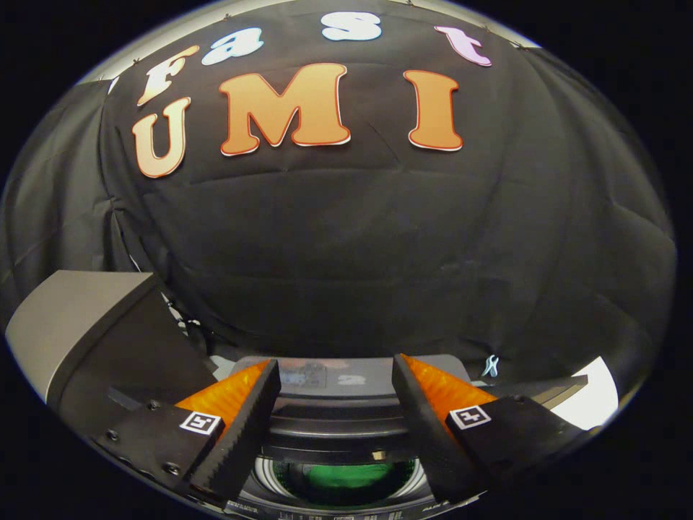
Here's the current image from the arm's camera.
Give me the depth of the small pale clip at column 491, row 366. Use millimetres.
916 mm.
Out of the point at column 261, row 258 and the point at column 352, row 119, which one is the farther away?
The point at column 261, row 258.
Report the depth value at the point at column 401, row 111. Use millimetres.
512 mm.
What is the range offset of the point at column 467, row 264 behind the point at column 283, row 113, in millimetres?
214 mm.
